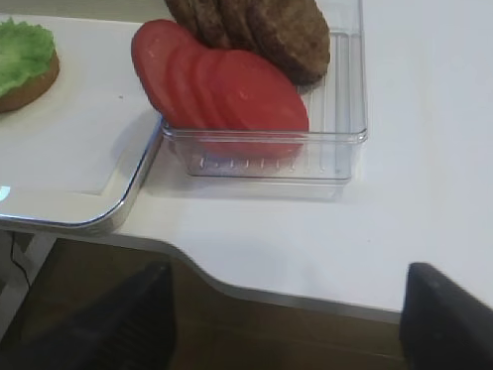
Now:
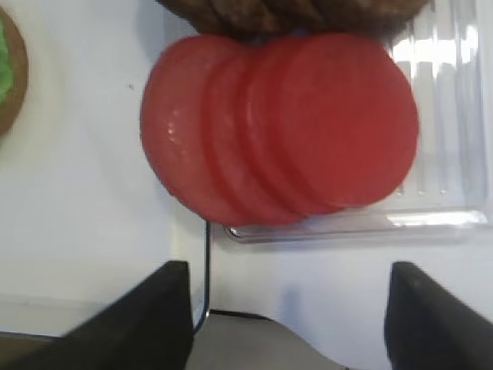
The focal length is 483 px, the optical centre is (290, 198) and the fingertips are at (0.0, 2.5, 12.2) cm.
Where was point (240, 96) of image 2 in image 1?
[197, 58]
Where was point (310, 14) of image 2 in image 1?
[250, 39]
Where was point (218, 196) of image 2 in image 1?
[167, 93]
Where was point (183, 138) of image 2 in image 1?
[156, 54]
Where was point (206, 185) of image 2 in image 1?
[162, 82]
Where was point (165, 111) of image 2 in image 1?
[149, 38]
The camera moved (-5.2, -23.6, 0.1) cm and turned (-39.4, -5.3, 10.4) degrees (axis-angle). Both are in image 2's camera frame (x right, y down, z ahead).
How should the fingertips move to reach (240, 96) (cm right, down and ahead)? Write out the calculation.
In image 1: (197, 58)
Lens distortion: small
Corrected for the turn = (197, 58) rotated by (39.4, 5.3, -10.4) degrees = (117, -453)
Disparity in y = -453 − 96 = -549 px
Pixels from centre = -453 − 198 = -651 px
Depth = (focal length × move down − pixels from centre × move ahead) ÷ disparity = (483 × (-23.6) − (-651) × 0.1) ÷ (-549) = (-11398.8 − (-65.1)) ÷ (-549) = -11333.7 ÷ (-549) = 20.6 cm
Right of the camera = (x − centre x) × depth ÷ focal length = (240 − 290) × 20.6 ÷ 483 = -2.1 cm
Down from the camera = (y − centre y) × depth ÷ focal length = (96 − 198) × 20.6 ÷ 483 = -4.4 cm
From the fingertips = (right, down, depth) − fingertips = (-2.1, -4.4, 20.6) − (0.0, 2.5, 12.2) = (-2.1, -6.9, 8.4) cm
Would the fingertips close on that exact spot? no
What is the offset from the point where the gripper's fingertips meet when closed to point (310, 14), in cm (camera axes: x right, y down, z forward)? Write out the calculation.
In image 1: (250, 39)
Lens distortion: small
Corrected for the turn = (250, 39) rotated by (39.4, 5.3, -10.4) degrees = (189, -536)
Disparity in y = -536 − 14 = -550 px
Pixels from centre = -536 − 198 = -734 px
Depth = (focal length × move down − pixels from centre × move ahead) ÷ disparity = (483 × (-23.6) − (-734) × 0.1) ÷ (-550) = (-11398.8 − (-73.4)) ÷ (-550) = -11325.4 ÷ (-550) = 20.6 cm
Right of the camera = (x − centre x) × depth ÷ focal length = (310 − 290) × 20.6 ÷ 483 = 0.9 cm
Down from the camera = (y − centre y) × depth ÷ focal length = (14 − 198) × 20.6 ÷ 483 = -7.8 cm
From the fingertips = (right, down, depth) − fingertips = (0.9, -7.8, 20.6) − (0.0, 2.5, 12.2) = (0.9, -10.3, 8.4) cm
Would the fingertips close on that exact spot? no
